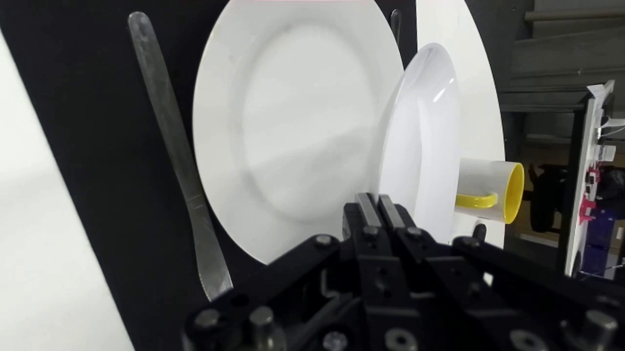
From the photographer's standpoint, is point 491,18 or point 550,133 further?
point 550,133

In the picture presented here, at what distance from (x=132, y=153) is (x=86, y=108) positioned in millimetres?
33

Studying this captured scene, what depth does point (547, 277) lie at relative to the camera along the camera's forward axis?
0.331ft

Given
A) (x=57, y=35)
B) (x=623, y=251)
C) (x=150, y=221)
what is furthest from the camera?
(x=623, y=251)

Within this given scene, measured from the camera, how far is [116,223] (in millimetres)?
197

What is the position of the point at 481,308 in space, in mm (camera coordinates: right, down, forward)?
(42, 32, 81)

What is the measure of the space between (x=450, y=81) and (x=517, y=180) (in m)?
0.280

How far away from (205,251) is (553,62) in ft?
11.247

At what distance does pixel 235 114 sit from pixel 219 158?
3.2 cm

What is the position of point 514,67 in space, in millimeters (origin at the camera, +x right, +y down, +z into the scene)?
(1838, -962, 2971)

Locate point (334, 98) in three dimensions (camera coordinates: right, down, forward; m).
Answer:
(0.024, -0.068, 0.299)

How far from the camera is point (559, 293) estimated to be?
9.4 cm

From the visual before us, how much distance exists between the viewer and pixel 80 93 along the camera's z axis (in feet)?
0.579

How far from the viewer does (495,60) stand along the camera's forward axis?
262.4 centimetres

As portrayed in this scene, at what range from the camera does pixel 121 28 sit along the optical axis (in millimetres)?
185

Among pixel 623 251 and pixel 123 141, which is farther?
pixel 623 251

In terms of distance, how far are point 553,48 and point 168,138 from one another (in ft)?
11.332

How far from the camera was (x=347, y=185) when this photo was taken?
0.328 metres

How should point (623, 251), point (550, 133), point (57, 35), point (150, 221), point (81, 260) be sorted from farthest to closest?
1. point (550, 133)
2. point (623, 251)
3. point (150, 221)
4. point (81, 260)
5. point (57, 35)

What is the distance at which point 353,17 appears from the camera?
286 mm

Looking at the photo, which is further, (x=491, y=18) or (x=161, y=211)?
(x=491, y=18)

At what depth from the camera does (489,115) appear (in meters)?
0.605

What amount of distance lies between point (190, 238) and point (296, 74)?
0.482 ft
